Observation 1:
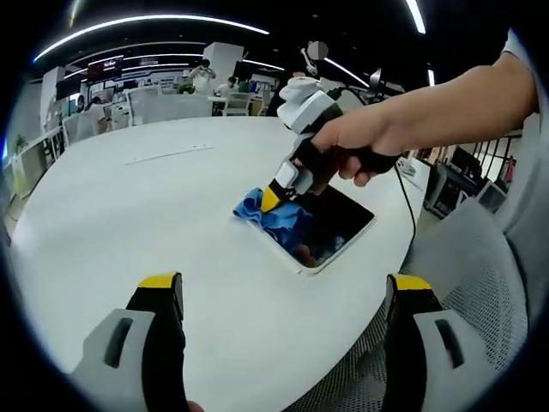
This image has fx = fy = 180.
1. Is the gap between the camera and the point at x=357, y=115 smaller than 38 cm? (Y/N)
Y
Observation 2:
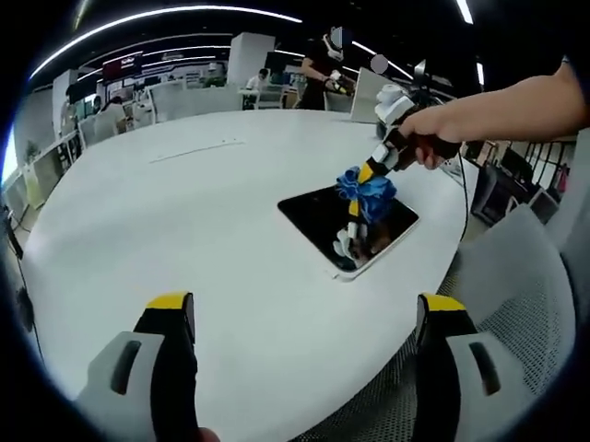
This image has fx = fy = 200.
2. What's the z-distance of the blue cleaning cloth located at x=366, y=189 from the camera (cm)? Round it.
35 cm
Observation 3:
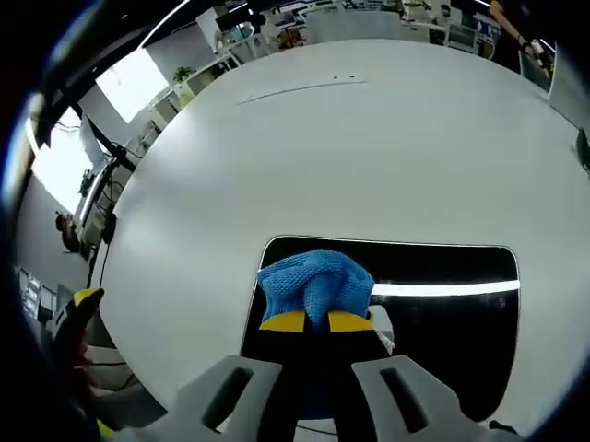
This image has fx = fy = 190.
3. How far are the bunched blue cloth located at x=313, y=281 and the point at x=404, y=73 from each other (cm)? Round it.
46 cm
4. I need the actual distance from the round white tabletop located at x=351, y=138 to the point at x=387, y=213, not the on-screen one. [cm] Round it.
11 cm
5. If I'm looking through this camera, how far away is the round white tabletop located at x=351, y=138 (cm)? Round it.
21 cm
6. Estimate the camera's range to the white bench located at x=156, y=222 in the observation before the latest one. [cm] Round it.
26 cm
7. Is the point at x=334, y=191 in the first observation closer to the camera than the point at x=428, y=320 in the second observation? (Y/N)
N
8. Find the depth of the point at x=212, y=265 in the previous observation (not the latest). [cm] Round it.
22 cm
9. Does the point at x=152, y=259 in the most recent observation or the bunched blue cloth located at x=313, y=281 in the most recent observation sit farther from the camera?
the point at x=152, y=259 in the most recent observation
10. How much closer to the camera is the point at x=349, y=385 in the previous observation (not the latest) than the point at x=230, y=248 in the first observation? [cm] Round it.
12 cm
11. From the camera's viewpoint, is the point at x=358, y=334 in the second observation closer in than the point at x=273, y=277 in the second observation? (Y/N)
Y
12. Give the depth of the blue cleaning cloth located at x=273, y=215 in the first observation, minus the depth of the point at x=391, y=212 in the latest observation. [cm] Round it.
11 cm
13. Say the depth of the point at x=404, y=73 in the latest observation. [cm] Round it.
29 cm
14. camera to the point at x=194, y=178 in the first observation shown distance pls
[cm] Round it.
39 cm
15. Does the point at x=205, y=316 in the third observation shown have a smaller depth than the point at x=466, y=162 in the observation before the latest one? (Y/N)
Y
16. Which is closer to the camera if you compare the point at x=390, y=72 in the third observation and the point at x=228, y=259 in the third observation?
the point at x=228, y=259 in the third observation
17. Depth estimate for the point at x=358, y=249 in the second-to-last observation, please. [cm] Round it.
27 cm
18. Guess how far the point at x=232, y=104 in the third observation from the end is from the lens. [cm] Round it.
358 cm
